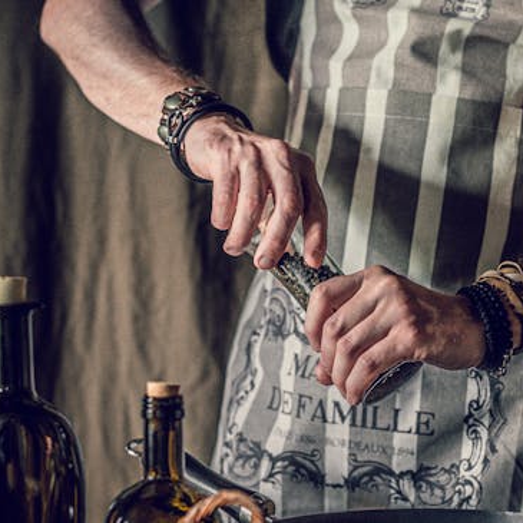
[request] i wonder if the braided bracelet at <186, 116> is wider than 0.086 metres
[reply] no
